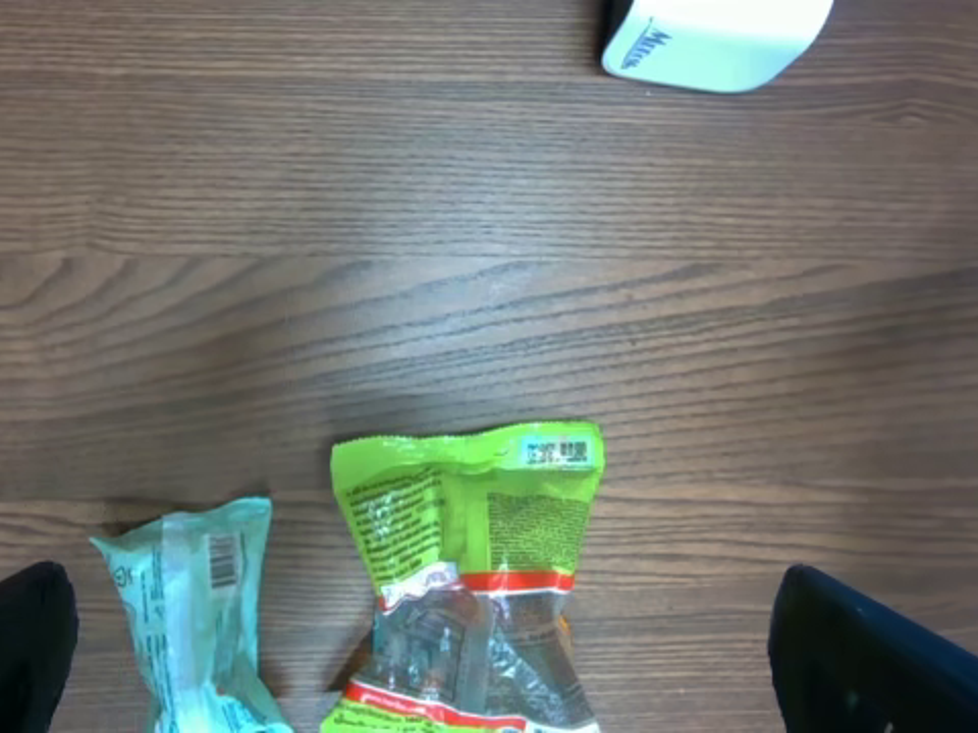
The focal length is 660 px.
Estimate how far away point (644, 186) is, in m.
0.352
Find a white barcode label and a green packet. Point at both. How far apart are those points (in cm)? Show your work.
White barcode label: at (223, 542), depth ≈ 31.9 cm
Green packet: at (467, 505), depth ≈ 31.9 cm
Gap across the image ≈ 11.9 cm
Depth gap = 31.9 - 31.9 = 0.0 cm
Straight-line distance = sqrt(gap across the image^2 + depth gap^2) = sqrt(11.9^2 + 0.0^2) = 11.9 cm
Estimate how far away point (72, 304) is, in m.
0.329
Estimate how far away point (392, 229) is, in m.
0.341
